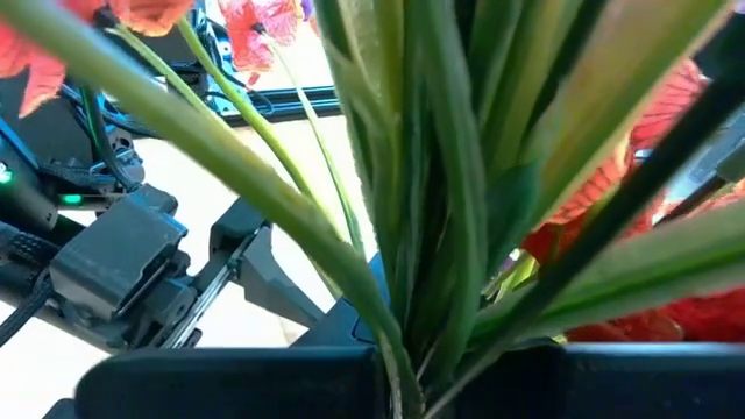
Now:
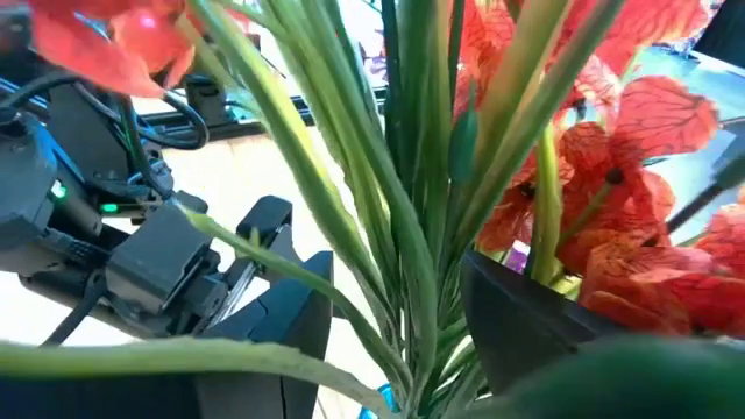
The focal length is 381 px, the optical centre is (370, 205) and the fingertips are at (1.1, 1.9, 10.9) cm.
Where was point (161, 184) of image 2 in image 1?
[126, 175]
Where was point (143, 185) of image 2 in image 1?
[108, 175]
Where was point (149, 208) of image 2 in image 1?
[115, 201]
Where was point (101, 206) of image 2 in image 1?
[61, 196]
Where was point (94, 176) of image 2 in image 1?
[52, 162]
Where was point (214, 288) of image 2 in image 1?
[179, 293]
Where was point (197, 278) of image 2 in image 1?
[161, 282]
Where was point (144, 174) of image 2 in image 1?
[108, 163]
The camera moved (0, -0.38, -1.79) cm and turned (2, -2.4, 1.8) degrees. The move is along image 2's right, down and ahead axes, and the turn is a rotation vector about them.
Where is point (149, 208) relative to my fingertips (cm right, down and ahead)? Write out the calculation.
Match in image 1: (115, 201)
Lens distortion: too large to triangulate
Estimated depth ≈ 26.0 cm
Right of the camera ≈ -15.3 cm
Down from the camera ≈ 0.2 cm
From the fingertips = (right, down, depth) - fingertips = (-15.3, 0.2, 26.0) - (1.1, 1.9, 10.9) = (-16.4, -1.7, 15.1) cm
Between the fingers? no
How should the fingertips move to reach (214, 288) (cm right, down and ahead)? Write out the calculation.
Match in image 1: (179, 293)
Lens distortion: too large to triangulate
Estimated depth ≈ 22.8 cm
Right of the camera = (x - centre x) * depth / focal length = (214 - 370) * 22.8 / 381 = -9.3 cm
Down from the camera = (y - centre y) * depth / focal length = (288 - 205) * 22.8 / 381 = 5.0 cm
From the fingertips = (right, down, depth) - fingertips = (-9.3, 5.0, 22.8) - (1.1, 1.9, 10.9) = (-10.4, 3.1, 11.9) cm
Between the fingers? no
